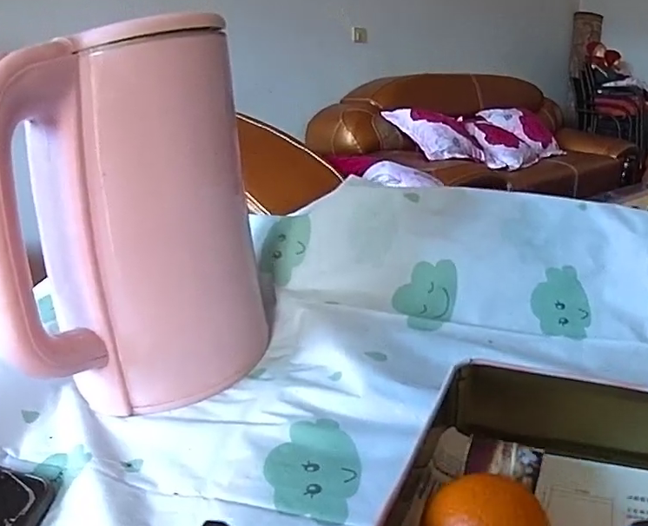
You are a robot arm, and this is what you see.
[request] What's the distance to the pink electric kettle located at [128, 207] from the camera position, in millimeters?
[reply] Estimated at 258 mm.
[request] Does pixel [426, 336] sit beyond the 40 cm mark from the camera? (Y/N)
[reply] N
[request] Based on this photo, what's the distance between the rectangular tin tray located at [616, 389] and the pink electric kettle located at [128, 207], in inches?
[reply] Just about 9.7 in.
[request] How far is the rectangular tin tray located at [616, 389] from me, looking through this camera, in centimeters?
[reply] It's about 19.8 cm away.
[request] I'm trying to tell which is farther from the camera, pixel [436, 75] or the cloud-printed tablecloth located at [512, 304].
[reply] pixel [436, 75]
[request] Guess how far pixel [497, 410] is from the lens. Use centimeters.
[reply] 22.9 cm.
